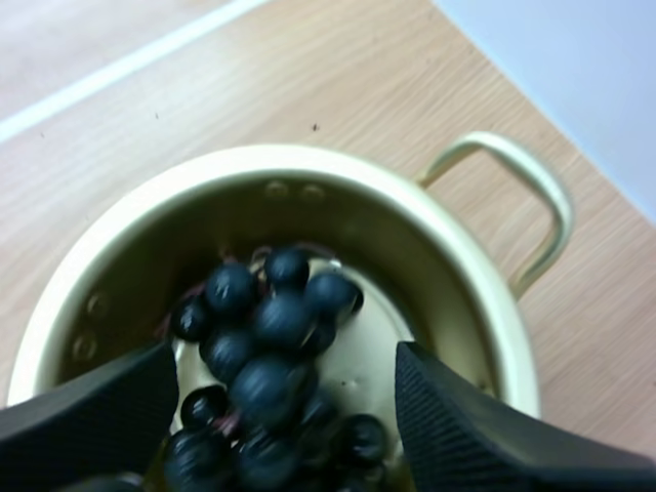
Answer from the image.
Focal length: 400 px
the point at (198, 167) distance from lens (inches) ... 5.7
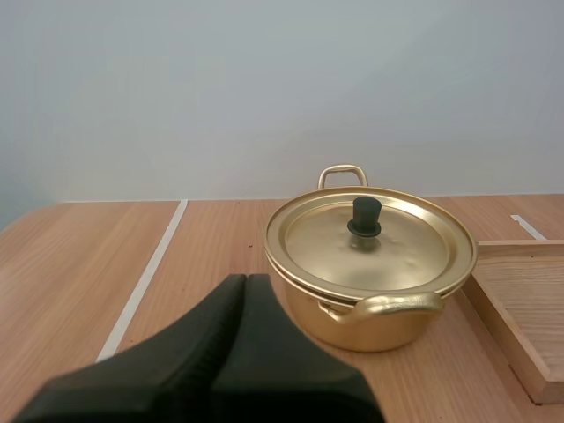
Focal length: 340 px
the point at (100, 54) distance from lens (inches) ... 15.7
